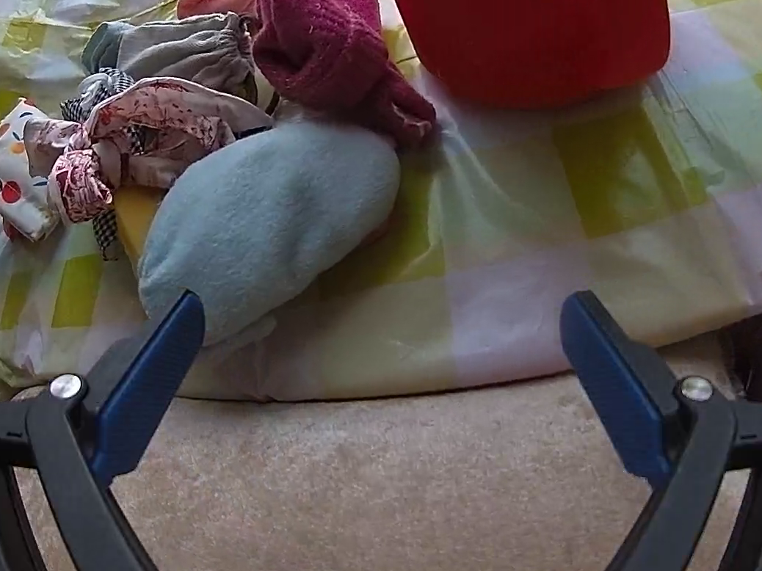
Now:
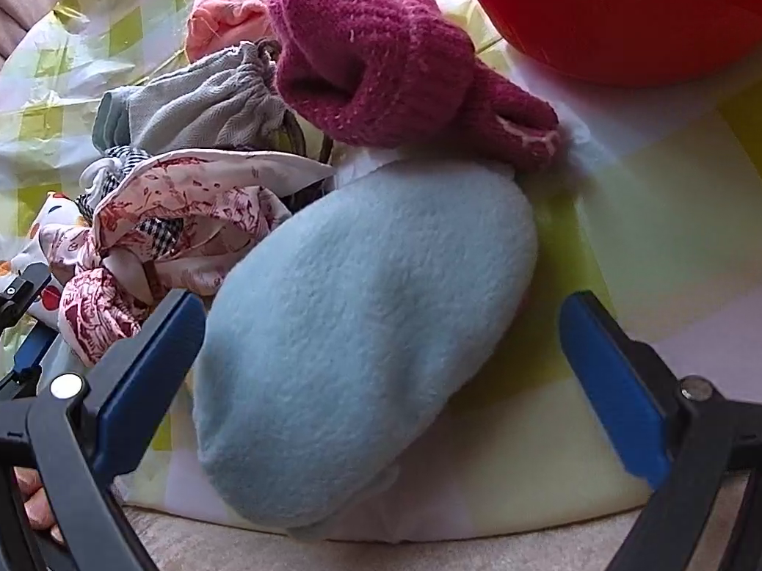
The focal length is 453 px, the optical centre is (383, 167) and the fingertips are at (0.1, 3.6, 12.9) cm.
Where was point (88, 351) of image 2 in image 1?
[67, 207]
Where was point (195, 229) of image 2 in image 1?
[166, 138]
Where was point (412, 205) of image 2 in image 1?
[322, 144]
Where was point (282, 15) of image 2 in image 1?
[269, 4]
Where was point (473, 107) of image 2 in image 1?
[376, 93]
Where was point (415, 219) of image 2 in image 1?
[322, 153]
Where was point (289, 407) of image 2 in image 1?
[213, 251]
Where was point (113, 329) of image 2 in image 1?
[95, 191]
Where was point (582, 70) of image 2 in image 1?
[463, 88]
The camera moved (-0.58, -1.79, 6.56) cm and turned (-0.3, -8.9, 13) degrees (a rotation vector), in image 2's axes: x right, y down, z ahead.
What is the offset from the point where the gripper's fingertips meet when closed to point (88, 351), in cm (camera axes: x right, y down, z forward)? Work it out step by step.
Match in image 1: (67, 207)
Lens distortion: too large to triangulate
Depth by eye ≈ 12.1 cm
Right of the camera ≈ -10.1 cm
Down from the camera ≈ 6.3 cm
Offset = (right, down, depth) - fingertips = (-10.1, 6.3, 12.1) - (0.1, 3.6, 12.9) = (-10.2, 2.7, -0.8) cm
Between the fingers? no
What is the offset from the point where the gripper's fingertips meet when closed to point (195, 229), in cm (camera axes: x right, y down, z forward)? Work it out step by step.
Match in image 1: (166, 138)
Lens distortion: noticeable, but triangulation still works here
With the camera's turn undone = (166, 138) rotated by (0.3, 8.9, -13) degrees = (245, 176)
Parallax in y = 176 - 229 = -53 px
Pixels from centre = 176 - 167 = 9 px
Depth = (focal length · move down - pixels from centre · move ahead) / parallax = (453 · (-1.79) - 9 · 6.56) / (-53) = (-810.87 - 59.04) / (-53) = -869.91 / (-53) = 16.4 cm
Right of the camera ≈ -7.3 cm
Down from the camera ≈ 2.4 cm
Offset = (right, down, depth) - fingertips = (-7.3, 2.4, 16.4) - (0.1, 3.6, 12.9) = (-7.4, -1.2, 3.5) cm
Between the fingers? no
